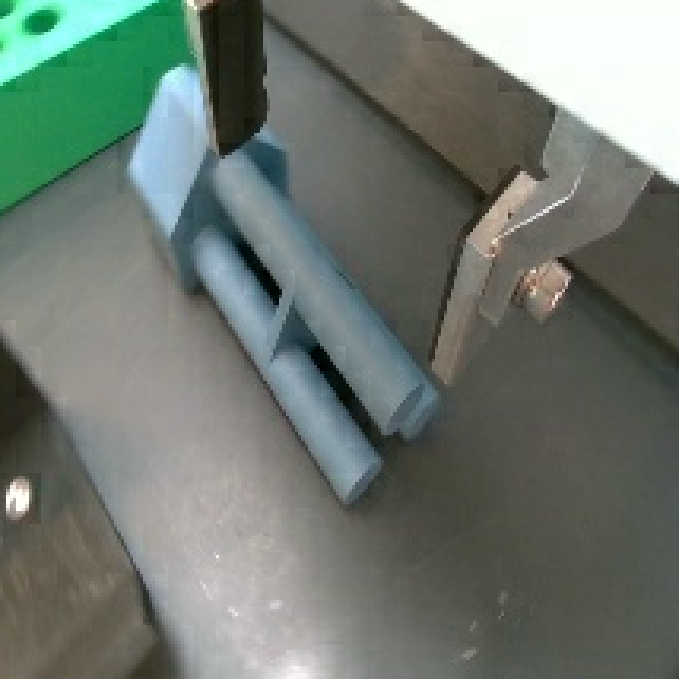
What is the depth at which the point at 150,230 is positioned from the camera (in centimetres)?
25.4

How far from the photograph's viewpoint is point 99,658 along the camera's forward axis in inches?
5.52

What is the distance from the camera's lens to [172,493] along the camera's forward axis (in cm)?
19.5

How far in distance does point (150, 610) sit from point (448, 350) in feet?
0.423

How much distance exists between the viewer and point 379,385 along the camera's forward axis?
0.538 feet

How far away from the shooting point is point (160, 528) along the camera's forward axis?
0.189m

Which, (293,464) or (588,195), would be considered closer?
(588,195)

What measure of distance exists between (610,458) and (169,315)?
0.195 metres

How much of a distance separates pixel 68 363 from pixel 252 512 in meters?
0.103

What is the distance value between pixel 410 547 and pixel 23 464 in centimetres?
15.4

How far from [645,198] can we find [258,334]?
16.9 centimetres

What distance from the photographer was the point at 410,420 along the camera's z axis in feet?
0.628

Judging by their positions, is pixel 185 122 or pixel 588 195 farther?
pixel 185 122

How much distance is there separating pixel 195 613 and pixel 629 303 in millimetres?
202

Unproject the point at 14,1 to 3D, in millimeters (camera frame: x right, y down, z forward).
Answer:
(-184, -144, 264)

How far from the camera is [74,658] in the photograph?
0.499 ft

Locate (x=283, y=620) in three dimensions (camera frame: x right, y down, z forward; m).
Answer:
(-0.020, 0.074, 0.176)

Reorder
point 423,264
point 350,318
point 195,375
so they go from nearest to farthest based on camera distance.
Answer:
point 350,318, point 195,375, point 423,264

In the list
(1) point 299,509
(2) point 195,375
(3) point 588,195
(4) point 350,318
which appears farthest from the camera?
(2) point 195,375

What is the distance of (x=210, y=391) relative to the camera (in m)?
0.214

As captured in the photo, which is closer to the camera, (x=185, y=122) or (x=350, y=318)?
(x=350, y=318)

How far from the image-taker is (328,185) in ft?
0.873

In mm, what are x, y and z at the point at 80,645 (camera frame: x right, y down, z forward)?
(-83, 74, 155)
